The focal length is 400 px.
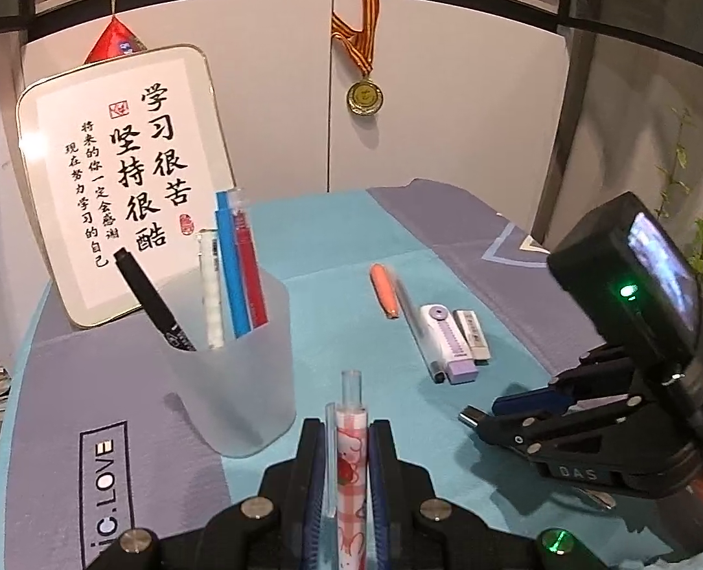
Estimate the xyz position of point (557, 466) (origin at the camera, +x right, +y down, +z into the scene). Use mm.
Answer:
(89, 76, 141)

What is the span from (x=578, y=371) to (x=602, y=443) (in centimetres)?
7.9

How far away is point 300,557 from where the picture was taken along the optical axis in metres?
0.06

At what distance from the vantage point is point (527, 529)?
181 millimetres

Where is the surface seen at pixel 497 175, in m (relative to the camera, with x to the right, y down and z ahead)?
(0.323, -0.253, 0.827)

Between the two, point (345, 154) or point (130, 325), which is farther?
point (345, 154)

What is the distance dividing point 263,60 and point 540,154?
2.105 feet

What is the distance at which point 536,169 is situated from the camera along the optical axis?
853mm

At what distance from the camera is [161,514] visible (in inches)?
7.10

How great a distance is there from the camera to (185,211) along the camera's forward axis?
34.3 cm

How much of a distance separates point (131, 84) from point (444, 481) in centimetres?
41.2

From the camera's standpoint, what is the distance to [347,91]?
2.080 ft

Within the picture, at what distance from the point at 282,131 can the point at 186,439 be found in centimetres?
55.4

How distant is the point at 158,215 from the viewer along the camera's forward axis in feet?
1.08

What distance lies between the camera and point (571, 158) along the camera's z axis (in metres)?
0.85

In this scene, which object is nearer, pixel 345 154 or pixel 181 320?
pixel 181 320

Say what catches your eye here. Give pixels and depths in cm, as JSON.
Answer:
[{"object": "pink patterned pen", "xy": [353, 492], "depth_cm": 10.8}, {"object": "framed calligraphy board", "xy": [123, 195], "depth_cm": 30.8}, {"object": "frosted cup", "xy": [233, 363], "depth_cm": 17.6}]

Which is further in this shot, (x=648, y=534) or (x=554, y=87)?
(x=554, y=87)
